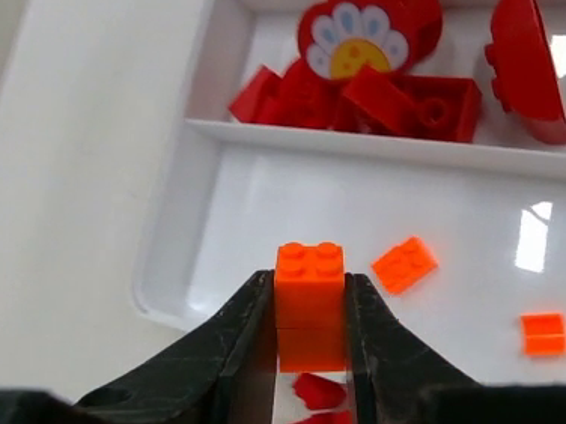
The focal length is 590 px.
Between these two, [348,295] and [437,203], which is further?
[437,203]

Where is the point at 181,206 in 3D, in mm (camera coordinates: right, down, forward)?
(-55, -3, 332)

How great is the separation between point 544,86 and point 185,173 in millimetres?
191

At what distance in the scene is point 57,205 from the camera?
43.8 cm

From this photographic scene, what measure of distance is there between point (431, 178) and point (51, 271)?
0.921ft

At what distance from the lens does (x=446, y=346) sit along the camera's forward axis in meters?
0.253

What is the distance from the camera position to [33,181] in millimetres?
461

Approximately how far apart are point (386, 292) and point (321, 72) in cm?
11.0

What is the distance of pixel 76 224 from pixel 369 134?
0.235 metres

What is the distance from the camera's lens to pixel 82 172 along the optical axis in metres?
0.431

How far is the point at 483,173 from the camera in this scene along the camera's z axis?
26.0cm

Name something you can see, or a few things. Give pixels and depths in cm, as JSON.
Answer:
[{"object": "bright orange lego", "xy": [310, 292], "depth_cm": 13.2}, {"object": "white tray", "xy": [166, 281], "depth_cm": 33.1}]

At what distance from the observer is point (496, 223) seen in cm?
25.3

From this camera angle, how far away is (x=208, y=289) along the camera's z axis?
0.334 metres

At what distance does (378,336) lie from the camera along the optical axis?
0.321 feet

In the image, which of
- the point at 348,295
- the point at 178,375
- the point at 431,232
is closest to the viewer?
the point at 178,375

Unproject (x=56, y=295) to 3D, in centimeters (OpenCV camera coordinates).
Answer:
(-15.4, 5.7, 41.5)

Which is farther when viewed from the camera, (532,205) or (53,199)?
(53,199)
